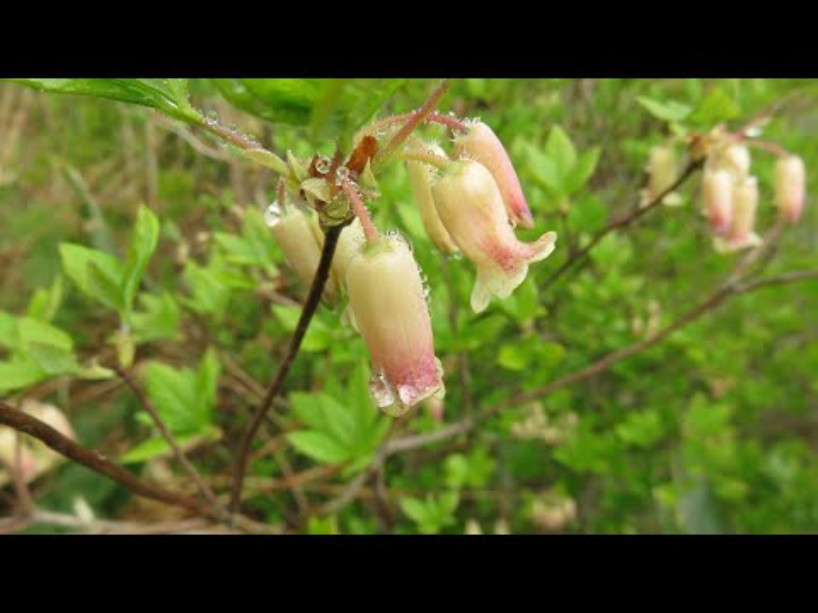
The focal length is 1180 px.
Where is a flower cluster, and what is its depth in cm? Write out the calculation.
Position in the image: (389, 264)
Edge pixels: (355, 326), (484, 125)
Size in the image = √((484 - 355)² + (326 - 125)²) = 239 px
True size ≈ 2.1 cm
Distance = focal length × true size / size in the image = 1180 × 2.1 / 239 = 10.4 cm
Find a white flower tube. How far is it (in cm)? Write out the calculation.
Position in the image: (394, 324)
Edge pixels: (377, 240), (411, 406)
Size in the image = √((411 - 377)² + (406 - 240)²) = 169 px
True size ≈ 1.5 cm
Distance = focal length × true size / size in the image = 1180 × 1.5 / 169 = 10.5 cm
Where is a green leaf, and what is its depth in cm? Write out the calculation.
Position in the image: (125, 92)
Edge pixels: (9, 79), (190, 103)
Size in the image = √((190 - 9)² + (103 - 79)²) = 183 px
True size ≈ 1.4 cm
Distance = focal length × true size / size in the image = 1180 × 1.4 / 183 = 9.0 cm
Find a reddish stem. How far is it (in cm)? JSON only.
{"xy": [362, 213], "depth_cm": 9.4}
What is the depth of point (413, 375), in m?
0.103
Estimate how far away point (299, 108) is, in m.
0.092
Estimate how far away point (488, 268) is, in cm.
10.9
